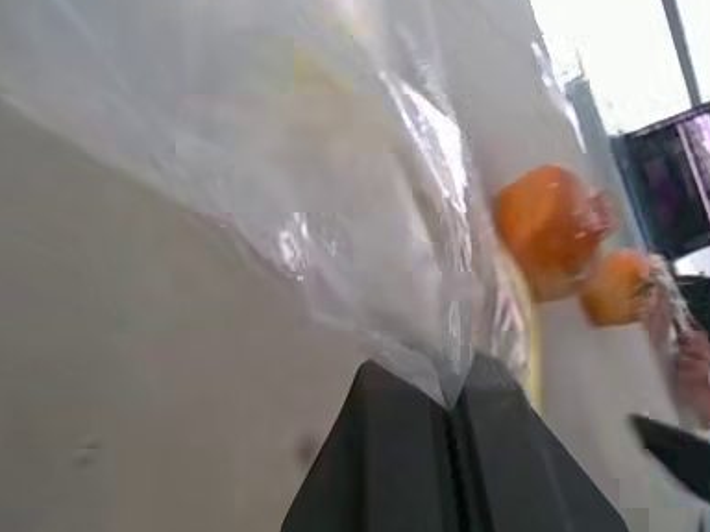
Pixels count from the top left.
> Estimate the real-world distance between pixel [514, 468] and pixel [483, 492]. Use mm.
5
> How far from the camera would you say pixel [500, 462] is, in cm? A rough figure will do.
7
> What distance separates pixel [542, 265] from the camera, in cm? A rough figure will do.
37
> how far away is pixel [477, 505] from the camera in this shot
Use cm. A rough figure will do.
7
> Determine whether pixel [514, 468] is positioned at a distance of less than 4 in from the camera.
Yes
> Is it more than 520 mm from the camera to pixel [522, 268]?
No
